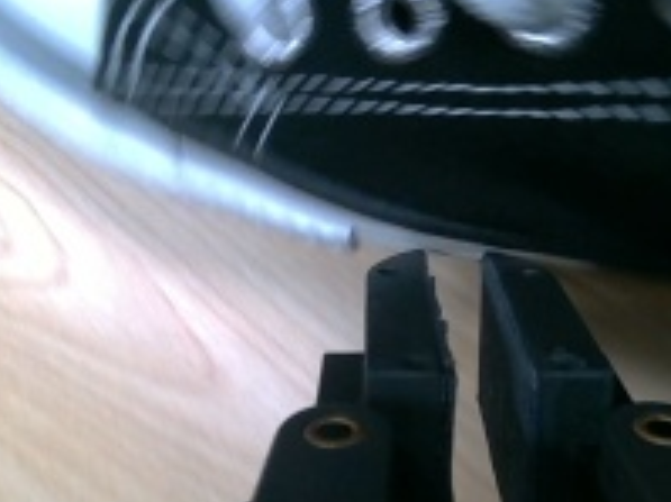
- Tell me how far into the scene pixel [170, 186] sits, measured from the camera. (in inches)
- Maybe 5.6 in.
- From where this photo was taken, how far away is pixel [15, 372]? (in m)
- Roughly 0.149 m from the viewpoint.
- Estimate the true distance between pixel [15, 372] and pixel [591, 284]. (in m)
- approx 0.111 m
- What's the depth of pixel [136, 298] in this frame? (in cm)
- Estimated at 14.3 cm.
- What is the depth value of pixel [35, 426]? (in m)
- It's roughly 0.147 m from the lens.
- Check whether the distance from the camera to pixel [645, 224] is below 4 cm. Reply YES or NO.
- NO.
